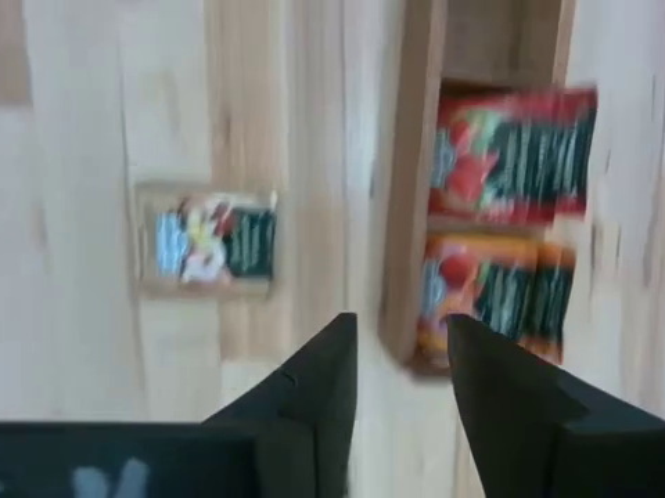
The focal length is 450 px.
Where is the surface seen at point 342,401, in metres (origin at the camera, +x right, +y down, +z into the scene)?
(0.002, 0.027, 0.078)

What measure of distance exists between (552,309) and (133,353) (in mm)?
237

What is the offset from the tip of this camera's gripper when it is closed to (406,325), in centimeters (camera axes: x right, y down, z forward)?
(2.3, 2.2, 13.5)

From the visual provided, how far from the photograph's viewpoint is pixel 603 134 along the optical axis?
29.4 cm

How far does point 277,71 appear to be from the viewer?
25.8cm

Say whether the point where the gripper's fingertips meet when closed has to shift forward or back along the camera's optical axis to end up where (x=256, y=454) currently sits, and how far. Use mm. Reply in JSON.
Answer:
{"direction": "back", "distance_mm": 71}

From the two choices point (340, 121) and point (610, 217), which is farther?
point (610, 217)

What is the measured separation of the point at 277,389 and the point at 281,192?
0.682 ft

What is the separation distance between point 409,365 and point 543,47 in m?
0.190

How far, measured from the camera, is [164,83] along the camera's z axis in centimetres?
25.0

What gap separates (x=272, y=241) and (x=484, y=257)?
0.121m

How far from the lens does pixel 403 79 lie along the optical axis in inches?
10.32

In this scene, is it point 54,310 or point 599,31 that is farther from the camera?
point 599,31

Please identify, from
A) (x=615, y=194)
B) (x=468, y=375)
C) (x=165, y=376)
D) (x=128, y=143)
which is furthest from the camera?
(x=615, y=194)

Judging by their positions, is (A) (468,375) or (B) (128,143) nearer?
(A) (468,375)

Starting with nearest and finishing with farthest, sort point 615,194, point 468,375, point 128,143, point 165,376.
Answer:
1. point 468,375
2. point 128,143
3. point 165,376
4. point 615,194

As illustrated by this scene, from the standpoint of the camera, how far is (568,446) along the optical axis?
54mm

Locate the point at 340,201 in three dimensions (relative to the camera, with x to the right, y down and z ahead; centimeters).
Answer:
(0.5, -2.9, 27.4)

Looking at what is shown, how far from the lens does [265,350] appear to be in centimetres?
28.0

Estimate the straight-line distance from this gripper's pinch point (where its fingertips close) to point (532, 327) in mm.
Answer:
157

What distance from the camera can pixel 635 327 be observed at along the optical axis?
1.052 feet

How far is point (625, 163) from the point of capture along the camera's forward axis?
0.300m

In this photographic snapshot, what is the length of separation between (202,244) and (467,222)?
14.8 cm

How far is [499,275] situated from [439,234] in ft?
0.131

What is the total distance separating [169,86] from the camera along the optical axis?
25.1 centimetres

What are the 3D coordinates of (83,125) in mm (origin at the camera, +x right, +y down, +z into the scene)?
(-132, -66, 247)

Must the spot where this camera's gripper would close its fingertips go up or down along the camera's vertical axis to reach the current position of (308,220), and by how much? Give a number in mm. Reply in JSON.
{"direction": "up", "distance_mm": 36}
